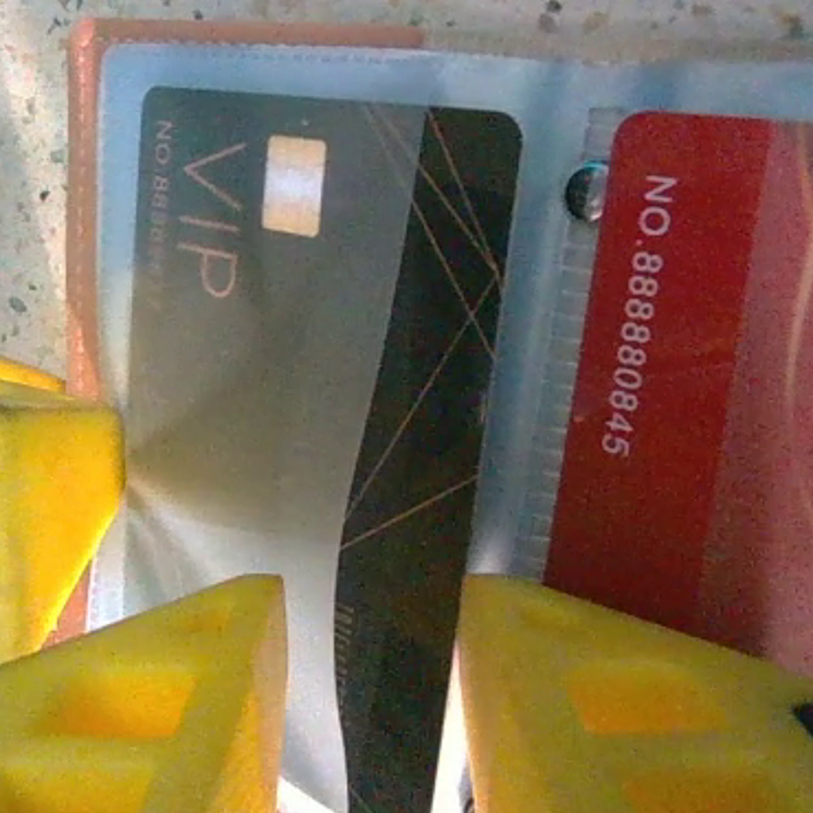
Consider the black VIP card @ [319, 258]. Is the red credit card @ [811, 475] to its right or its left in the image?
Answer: right
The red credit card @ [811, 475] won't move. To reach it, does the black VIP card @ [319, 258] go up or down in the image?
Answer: down
